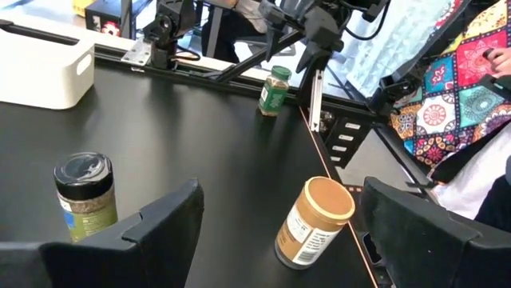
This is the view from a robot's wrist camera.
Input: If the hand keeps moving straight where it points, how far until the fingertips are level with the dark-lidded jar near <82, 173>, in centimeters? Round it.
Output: Estimated 10 centimeters.
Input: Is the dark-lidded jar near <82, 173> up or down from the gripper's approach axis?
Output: It's down.
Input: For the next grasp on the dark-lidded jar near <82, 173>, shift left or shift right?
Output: It's left for the dark-lidded jar near <82, 173>.
